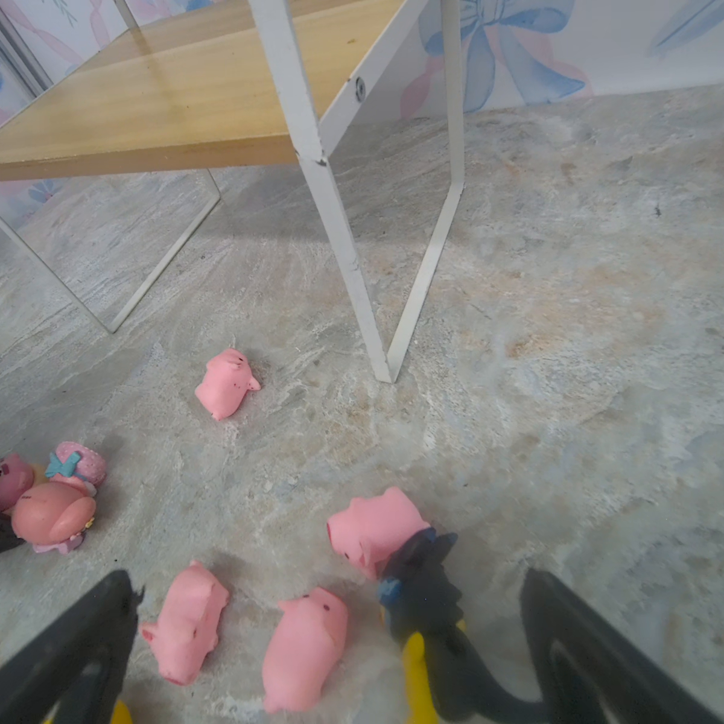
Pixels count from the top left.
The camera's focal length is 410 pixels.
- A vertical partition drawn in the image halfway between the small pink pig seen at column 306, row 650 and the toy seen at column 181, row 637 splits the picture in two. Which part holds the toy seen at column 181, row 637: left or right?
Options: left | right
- left
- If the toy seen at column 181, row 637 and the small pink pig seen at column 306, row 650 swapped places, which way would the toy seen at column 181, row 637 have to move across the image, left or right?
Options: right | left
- right
